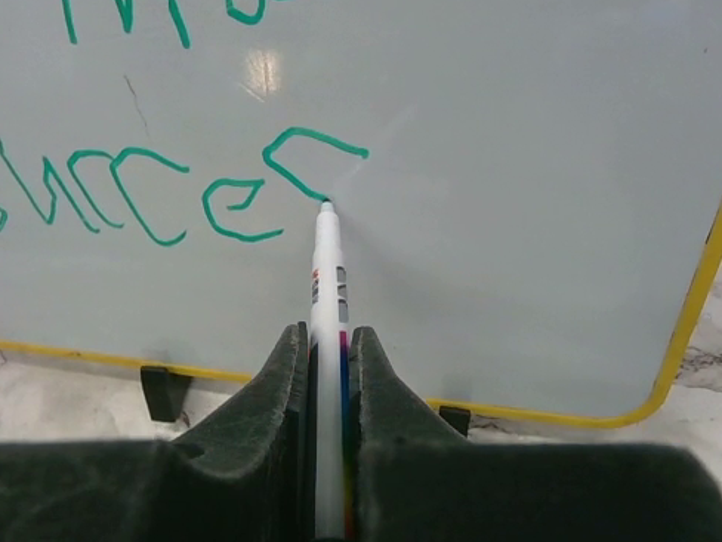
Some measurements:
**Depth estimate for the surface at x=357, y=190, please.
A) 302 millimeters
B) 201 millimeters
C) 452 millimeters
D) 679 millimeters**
B

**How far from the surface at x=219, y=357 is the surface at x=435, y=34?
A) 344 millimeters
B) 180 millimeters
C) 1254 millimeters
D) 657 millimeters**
B

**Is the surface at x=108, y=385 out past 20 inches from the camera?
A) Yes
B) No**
B

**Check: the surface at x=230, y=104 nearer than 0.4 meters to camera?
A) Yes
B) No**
A

